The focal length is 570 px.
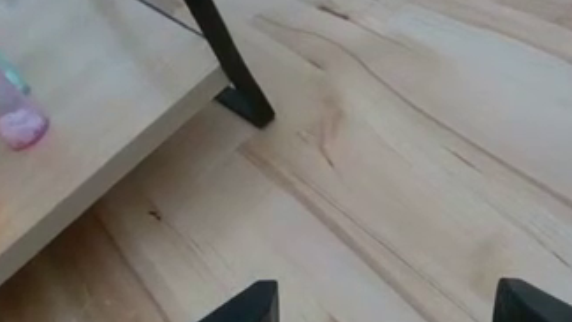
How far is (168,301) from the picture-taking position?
10.00 inches

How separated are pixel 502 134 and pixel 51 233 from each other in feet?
0.67

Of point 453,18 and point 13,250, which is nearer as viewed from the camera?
point 13,250

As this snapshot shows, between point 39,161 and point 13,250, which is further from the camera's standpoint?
point 39,161

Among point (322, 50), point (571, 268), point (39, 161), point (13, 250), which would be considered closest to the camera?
point (571, 268)

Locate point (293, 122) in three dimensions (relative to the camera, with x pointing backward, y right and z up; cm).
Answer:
(-29.6, 0.4, 1.9)

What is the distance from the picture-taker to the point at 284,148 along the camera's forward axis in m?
0.29

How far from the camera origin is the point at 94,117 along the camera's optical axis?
288 millimetres

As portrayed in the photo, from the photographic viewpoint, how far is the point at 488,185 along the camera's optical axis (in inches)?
9.13

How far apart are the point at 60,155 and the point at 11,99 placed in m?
0.04

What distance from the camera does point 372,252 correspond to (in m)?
0.23

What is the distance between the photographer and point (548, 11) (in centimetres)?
28.1

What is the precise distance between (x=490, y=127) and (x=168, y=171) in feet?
0.54

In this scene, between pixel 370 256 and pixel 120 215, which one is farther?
pixel 120 215

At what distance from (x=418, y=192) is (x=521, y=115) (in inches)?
2.30

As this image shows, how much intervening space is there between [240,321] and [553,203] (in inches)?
6.75

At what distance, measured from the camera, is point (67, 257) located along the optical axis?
294 millimetres

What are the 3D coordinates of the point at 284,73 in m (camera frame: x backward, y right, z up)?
(-0.324, 0.000, 0.048)

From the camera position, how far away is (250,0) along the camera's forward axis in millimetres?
381

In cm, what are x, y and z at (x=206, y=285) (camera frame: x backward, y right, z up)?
(-25.2, -3.4, -5.5)

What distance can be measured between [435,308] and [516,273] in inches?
1.29

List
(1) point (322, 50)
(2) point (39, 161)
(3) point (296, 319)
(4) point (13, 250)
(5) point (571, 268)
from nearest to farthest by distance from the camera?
1. (5) point (571, 268)
2. (3) point (296, 319)
3. (4) point (13, 250)
4. (2) point (39, 161)
5. (1) point (322, 50)

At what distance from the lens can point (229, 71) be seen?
27.8 centimetres
